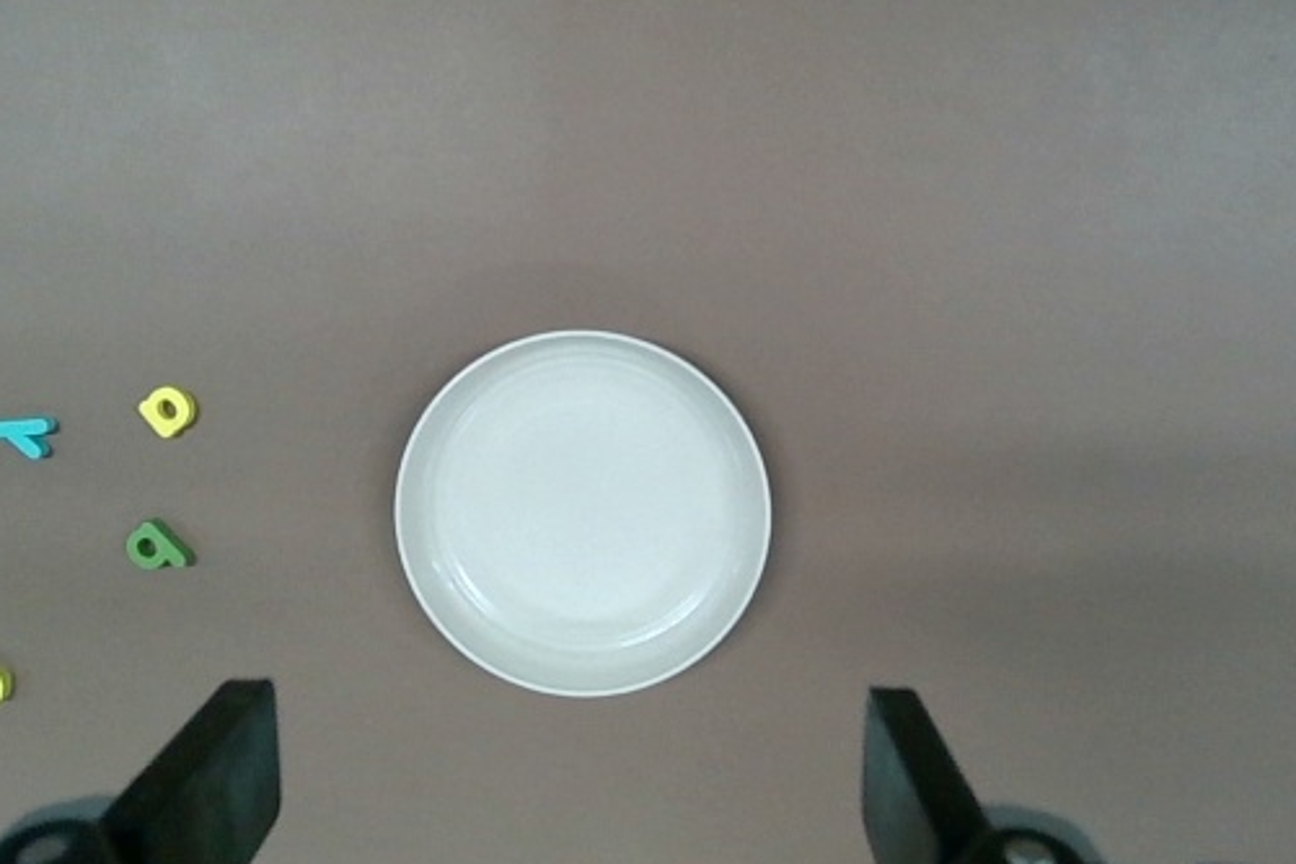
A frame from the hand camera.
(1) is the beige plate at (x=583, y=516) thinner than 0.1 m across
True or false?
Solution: false
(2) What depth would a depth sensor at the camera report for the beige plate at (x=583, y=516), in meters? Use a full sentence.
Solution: The beige plate at (x=583, y=516) lies at roughly 0.547 m from the camera.
